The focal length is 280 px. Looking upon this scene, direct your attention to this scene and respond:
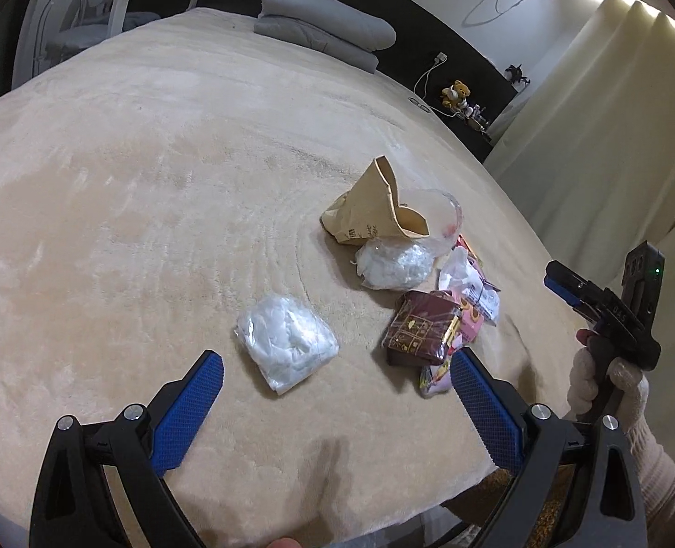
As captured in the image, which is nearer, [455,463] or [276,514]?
[276,514]

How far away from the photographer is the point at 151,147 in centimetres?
20.5

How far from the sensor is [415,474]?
17.5cm

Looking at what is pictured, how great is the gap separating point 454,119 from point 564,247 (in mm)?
1132

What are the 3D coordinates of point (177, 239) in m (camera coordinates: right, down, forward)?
(-0.115, -0.025, 0.181)

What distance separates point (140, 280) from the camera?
0.152 metres

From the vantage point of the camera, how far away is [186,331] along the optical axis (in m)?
0.154

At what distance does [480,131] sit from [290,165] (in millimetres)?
2068

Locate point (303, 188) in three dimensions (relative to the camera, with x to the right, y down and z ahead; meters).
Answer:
(-0.035, -0.087, 0.280)

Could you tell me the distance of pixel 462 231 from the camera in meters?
0.431

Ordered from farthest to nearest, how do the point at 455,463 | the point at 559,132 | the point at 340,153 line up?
the point at 559,132 > the point at 340,153 > the point at 455,463

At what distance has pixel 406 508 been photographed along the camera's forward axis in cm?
16.1

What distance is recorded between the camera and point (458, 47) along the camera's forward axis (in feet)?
4.649

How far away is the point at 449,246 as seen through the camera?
9.95 inches

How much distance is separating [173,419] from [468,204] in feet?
1.981

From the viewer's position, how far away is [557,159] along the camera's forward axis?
1.252 metres

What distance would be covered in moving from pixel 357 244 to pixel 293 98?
1.102 ft

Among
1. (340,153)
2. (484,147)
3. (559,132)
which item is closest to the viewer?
(340,153)

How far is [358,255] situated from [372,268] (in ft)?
0.064

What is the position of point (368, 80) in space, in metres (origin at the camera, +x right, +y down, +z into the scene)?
(0.132, -0.827, 1.010)

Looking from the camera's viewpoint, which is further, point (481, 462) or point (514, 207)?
point (514, 207)

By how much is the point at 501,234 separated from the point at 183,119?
0.634 meters

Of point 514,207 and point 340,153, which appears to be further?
point 514,207
